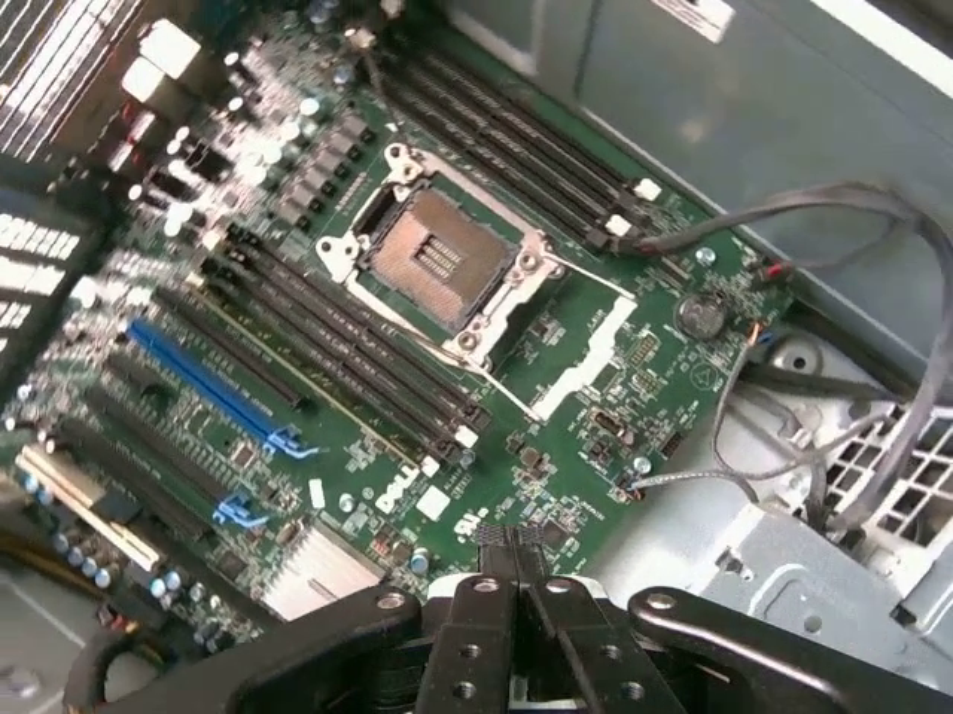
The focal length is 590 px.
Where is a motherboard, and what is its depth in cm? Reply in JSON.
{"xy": [362, 335], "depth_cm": 28.4}
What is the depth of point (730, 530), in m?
0.202
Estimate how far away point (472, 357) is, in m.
0.269
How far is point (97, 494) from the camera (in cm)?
28.5
